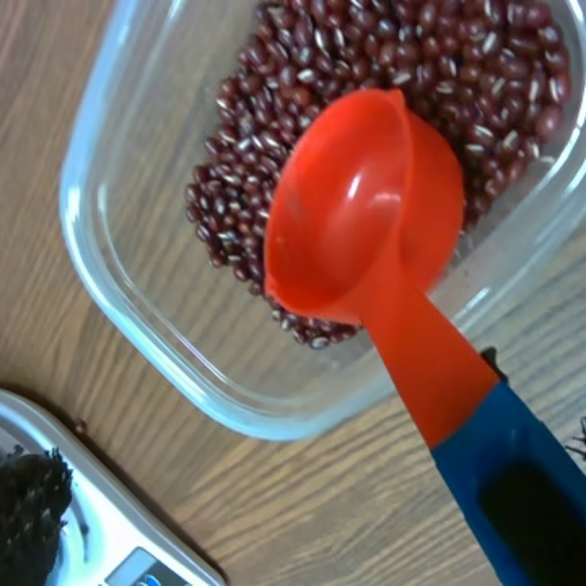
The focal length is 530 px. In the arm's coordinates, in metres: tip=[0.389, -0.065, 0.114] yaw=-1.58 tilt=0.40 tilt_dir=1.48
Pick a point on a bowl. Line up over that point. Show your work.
Bowl: pixel (279, 389)
Spot straight below the gripper: (457, 269)
Offset right in the picture ≈ -0.078 m
Offset up in the picture ≈ -0.075 m
Picture right, in the arm's axes = (cos(yaw), sin(yaw)) = (cos(-1.58), sin(-1.58)) = (-0.009, -1.000)
Picture up, in the arm's axes = (-sin(yaw), cos(yaw)) = (1.000, -0.009)
Move = offset right · picture right + offset up · picture up = -0.078 · (-0.009, -1.000) + (-0.075) · (1.000, -0.009) = (-0.074, 0.079) m
Goal = tip + move = (0.389, -0.065) + (-0.074, 0.079) = (0.315, 0.014) m
Length of the move = √((-0.074)² + 0.079²) = 0.108 m
Lined up already (within 0.02 m)? 0.108 ≥ 0.02, so no
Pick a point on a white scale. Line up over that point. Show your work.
White scale: pixel (124, 551)
Spot straight below the gripper: (457, 269)
Offset right in the picture ≈ -0.180 m
Offset up in the picture ≈ -0.208 m
Picture right, in the arm's axes = (cos(yaw), sin(yaw)) = (cos(-1.58), sin(-1.58)) = (-0.009, -1.000)
Picture up, in the arm's axes = (-sin(yaw), cos(yaw)) = (1.000, -0.009)
Move = offset right · picture right + offset up · picture up = -0.180 · (-0.009, -1.000) + (-0.208) · (1.000, -0.009) = (-0.206, 0.182) m
Goal = tip + move = (0.389, -0.065) + (-0.206, 0.182) = (0.183, 0.117) m
Length of the move = √((-0.206)² + 0.182²) = 0.275 m
Lined up already (within 0.02 m)? 0.275 ≥ 0.02, so no
